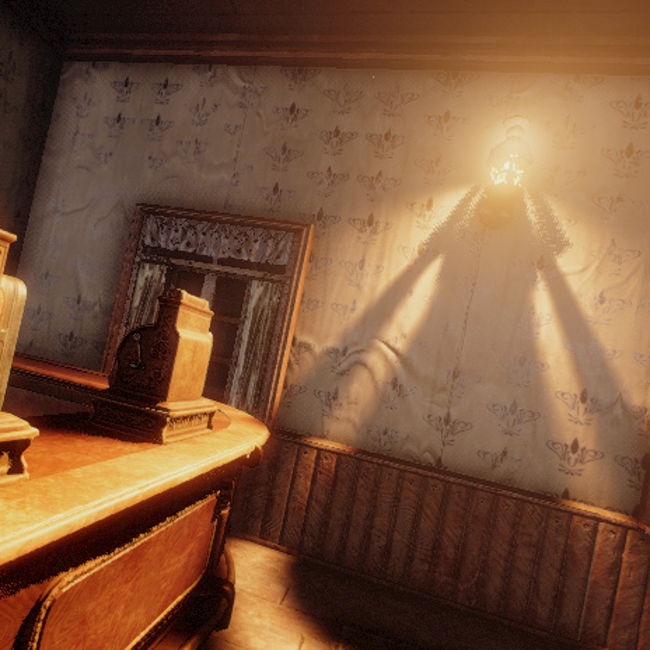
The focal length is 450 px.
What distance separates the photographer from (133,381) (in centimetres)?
178

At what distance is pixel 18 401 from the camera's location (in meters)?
2.92

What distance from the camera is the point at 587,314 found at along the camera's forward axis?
10.4ft

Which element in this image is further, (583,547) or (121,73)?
(121,73)

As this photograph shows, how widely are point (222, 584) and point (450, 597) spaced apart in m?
1.68

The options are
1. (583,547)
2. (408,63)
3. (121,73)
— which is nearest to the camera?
(583,547)

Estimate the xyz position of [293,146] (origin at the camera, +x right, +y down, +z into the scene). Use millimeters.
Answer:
(-271, -1422, 3666)

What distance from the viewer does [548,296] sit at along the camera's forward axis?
322 centimetres

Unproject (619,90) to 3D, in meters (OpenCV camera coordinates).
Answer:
(1.97, -1.58, 3.33)

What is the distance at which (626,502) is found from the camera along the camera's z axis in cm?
298

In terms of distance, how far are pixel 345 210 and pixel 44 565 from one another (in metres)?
3.04

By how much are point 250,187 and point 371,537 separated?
2.84 metres

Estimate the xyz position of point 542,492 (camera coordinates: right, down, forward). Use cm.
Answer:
(142, 112, 306)

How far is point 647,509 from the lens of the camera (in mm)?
2886

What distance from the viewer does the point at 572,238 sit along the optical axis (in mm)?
3246

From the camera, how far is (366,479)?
10.5 ft

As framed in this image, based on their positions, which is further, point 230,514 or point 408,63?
point 408,63

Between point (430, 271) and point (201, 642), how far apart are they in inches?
105

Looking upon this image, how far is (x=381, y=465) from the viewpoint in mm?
3198

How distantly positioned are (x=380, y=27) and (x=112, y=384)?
3.24 m

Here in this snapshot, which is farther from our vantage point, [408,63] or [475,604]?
[408,63]

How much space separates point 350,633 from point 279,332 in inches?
78.5

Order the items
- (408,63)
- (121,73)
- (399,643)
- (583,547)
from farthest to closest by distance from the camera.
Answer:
1. (121,73)
2. (408,63)
3. (583,547)
4. (399,643)
